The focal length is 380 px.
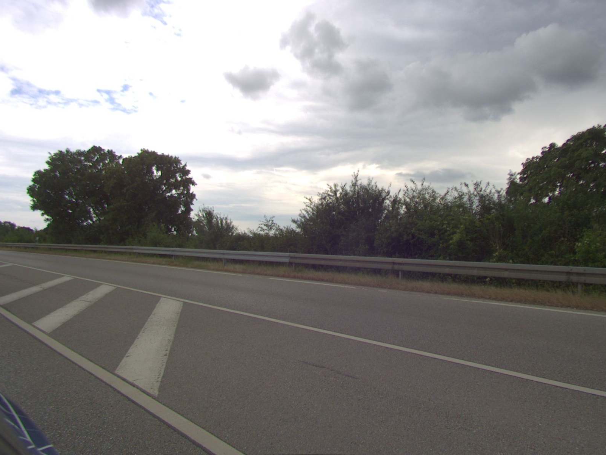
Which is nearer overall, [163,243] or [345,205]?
[345,205]

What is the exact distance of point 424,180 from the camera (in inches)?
481

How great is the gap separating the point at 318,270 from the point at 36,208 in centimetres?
3416

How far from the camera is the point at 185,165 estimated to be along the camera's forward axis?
32.8 metres

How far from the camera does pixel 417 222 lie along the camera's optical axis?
38.2ft

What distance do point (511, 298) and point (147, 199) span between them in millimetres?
28845

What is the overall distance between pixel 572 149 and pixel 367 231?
869 inches

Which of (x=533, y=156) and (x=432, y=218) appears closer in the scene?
(x=432, y=218)

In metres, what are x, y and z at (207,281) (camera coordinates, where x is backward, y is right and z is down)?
(-11.58, -2.90, 1.58)

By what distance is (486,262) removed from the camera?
10156 millimetres

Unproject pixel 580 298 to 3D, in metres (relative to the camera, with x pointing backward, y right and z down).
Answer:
(-7.19, 5.40, 1.35)

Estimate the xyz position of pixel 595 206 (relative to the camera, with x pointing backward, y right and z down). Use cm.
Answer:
(-988, 783, -54)

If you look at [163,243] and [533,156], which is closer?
[163,243]

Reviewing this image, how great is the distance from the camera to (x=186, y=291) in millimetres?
9693

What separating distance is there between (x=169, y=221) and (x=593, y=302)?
29339 mm

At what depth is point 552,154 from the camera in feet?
86.8

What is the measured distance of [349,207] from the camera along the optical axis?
13538 mm

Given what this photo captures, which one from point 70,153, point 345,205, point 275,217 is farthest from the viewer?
point 70,153

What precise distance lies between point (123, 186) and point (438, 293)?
103 ft

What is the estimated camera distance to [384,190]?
44.1 ft

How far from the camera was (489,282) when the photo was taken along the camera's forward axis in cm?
948

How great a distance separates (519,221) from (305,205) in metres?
8.25

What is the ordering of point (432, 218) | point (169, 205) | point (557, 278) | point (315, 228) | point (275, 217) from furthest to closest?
point (169, 205), point (275, 217), point (315, 228), point (432, 218), point (557, 278)
